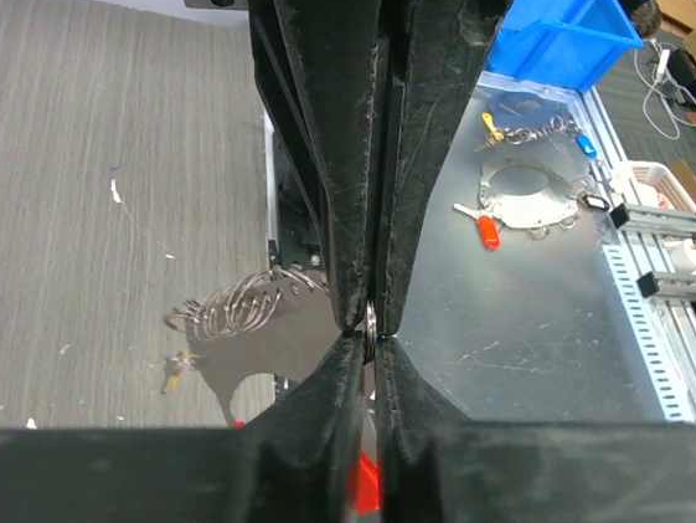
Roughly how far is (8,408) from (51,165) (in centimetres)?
23.9

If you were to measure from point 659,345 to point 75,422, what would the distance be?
0.663 m

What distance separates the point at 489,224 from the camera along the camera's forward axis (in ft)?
2.208

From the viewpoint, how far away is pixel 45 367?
0.445 meters

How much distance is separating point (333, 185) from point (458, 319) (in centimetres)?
50.4

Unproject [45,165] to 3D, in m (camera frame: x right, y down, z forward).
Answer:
(-0.294, -0.093, 0.537)

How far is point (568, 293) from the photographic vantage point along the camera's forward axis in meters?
0.663

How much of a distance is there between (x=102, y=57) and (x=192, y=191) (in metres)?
0.204

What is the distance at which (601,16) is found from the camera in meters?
0.889

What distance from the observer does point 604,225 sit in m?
0.751

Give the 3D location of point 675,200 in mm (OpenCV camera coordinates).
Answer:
(1038, -193, 1642)

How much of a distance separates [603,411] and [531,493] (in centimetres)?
64.3

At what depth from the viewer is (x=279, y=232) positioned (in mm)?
574

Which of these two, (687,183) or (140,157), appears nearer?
(140,157)

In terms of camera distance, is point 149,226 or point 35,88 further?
point 35,88

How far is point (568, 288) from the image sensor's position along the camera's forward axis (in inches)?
26.28

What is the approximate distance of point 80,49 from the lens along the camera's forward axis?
2.044 ft

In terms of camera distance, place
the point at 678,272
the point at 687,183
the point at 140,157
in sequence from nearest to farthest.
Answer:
the point at 140,157 < the point at 678,272 < the point at 687,183

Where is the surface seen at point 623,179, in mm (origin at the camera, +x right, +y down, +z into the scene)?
(430, -128, 816)

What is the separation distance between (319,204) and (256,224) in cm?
44.1

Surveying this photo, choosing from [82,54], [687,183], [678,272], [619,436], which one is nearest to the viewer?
[619,436]

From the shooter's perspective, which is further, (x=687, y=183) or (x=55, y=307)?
(x=687, y=183)

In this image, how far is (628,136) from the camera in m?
2.422
